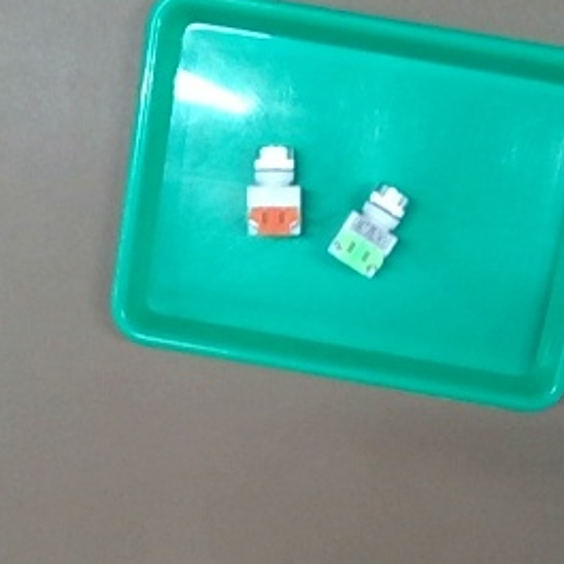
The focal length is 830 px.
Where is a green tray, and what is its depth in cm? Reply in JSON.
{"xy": [501, 135], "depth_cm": 59.0}
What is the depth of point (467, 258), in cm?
60.8
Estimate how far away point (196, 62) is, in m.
0.59
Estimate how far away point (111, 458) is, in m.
0.65
